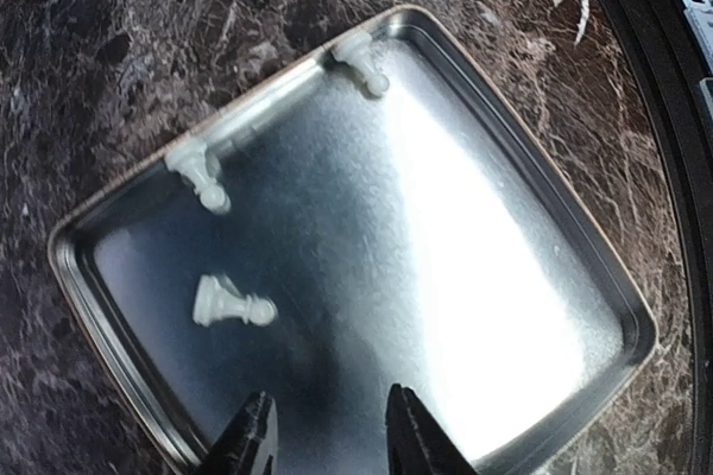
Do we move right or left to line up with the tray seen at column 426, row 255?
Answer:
right
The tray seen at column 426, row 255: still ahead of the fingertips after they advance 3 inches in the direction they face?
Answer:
nope
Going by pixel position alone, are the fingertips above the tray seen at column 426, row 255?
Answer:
nope
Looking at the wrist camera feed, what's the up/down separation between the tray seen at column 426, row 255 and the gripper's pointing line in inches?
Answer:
up 0.5 inches
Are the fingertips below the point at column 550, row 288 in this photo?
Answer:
yep
